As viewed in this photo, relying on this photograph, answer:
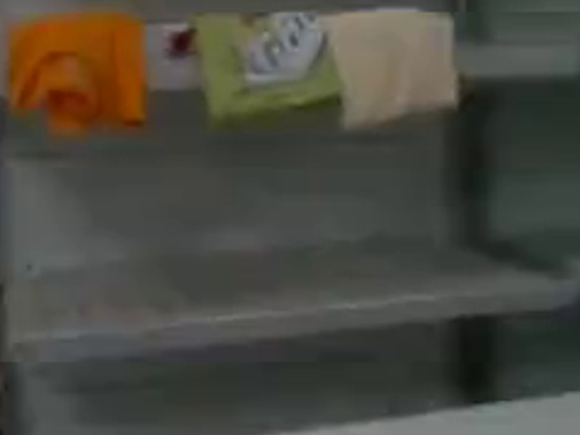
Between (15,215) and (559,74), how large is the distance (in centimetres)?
91.6

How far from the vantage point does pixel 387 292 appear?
4.166 ft

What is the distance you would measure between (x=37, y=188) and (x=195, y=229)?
302mm

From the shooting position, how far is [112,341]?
3.497 feet

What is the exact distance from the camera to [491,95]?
1.566 meters

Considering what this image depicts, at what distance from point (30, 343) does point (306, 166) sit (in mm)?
700

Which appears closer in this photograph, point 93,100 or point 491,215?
point 93,100

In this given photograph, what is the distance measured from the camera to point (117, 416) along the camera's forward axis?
4.795 feet

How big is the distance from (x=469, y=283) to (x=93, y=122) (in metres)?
0.664

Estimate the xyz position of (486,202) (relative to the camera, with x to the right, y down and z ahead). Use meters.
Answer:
(0.361, -0.024, 1.599)

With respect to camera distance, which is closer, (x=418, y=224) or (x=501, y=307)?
(x=501, y=307)

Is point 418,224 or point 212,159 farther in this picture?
point 418,224

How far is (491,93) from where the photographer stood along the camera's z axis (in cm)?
156.5

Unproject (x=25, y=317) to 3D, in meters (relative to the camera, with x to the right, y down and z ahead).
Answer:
(-0.388, 0.145, 1.127)

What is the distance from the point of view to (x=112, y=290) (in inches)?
50.04

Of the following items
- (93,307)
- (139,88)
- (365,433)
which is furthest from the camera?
(93,307)

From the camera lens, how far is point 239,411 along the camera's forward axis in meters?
1.548

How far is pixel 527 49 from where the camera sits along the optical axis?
1292 millimetres

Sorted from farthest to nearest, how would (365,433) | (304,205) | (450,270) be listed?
1. (304,205)
2. (450,270)
3. (365,433)

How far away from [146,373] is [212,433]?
0.189 metres

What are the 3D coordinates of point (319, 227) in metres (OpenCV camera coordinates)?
(0.050, 0.021, 1.587)

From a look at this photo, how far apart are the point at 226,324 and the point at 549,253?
616mm

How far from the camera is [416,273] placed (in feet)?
4.560
